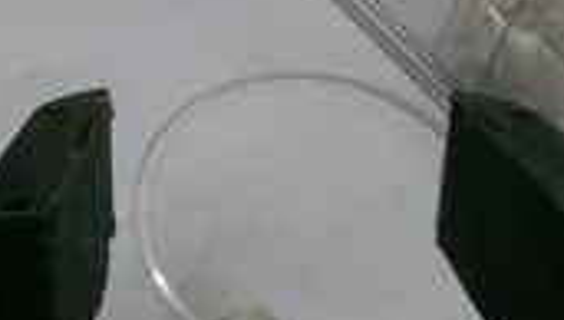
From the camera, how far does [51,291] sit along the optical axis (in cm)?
7.2

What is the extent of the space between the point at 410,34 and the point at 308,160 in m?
0.135

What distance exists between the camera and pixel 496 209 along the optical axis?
89mm

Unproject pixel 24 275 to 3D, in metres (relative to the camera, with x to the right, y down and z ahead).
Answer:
(-0.026, 0.012, 0.071)

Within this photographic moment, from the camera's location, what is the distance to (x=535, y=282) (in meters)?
0.081

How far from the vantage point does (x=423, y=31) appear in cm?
28.4

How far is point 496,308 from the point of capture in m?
0.090

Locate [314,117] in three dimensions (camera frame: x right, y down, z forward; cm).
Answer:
(0.7, -1.0, 16.2)

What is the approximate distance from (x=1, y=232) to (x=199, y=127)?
8.2cm

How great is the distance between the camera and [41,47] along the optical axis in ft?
0.904

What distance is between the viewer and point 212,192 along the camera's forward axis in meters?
0.171

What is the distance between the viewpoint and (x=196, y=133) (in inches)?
5.85

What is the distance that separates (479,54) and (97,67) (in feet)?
0.471

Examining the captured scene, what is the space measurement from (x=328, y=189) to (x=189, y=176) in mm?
41
